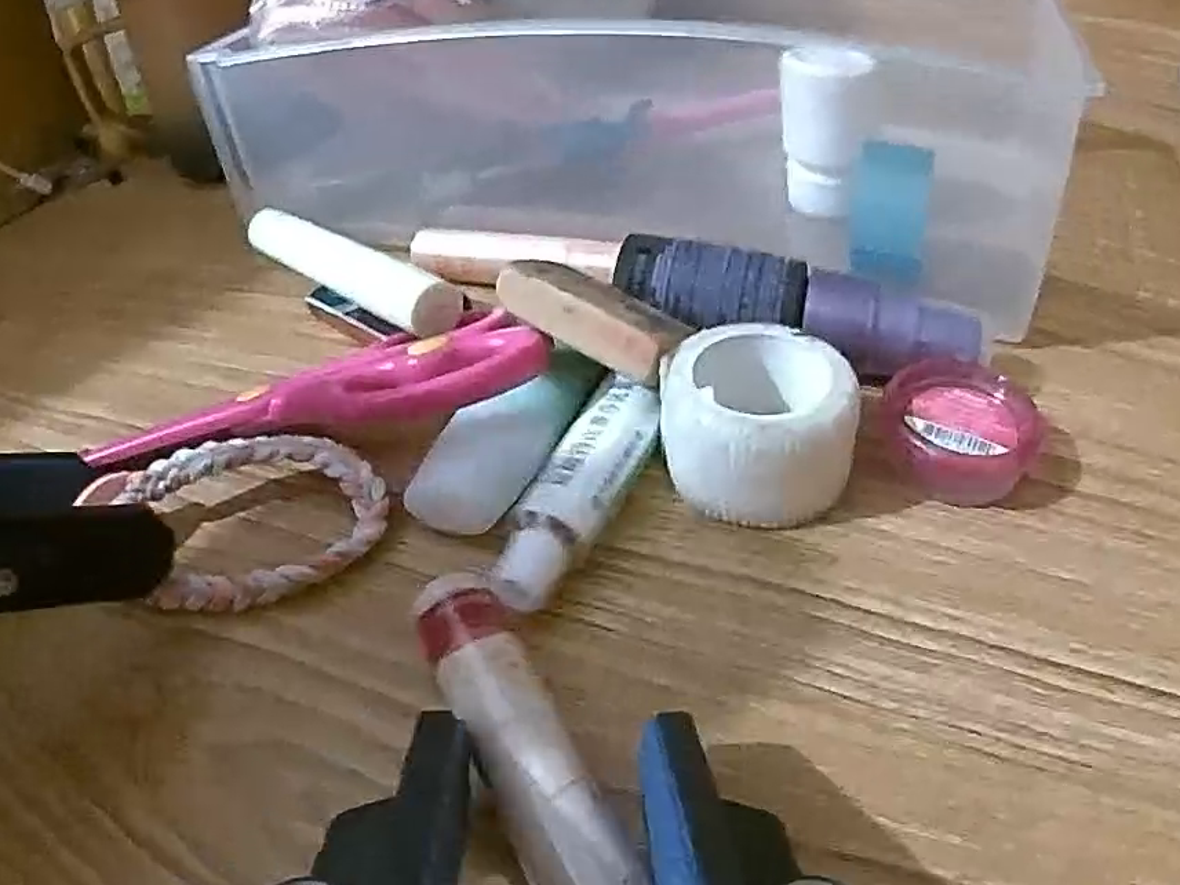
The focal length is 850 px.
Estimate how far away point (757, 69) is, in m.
0.17
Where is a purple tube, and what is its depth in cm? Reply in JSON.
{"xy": [873, 323], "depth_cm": 17.4}
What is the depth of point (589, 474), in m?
0.16
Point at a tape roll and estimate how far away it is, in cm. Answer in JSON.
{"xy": [772, 422], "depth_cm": 14.3}
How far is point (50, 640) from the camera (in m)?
0.17
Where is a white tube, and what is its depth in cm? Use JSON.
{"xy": [574, 496], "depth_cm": 15.5}
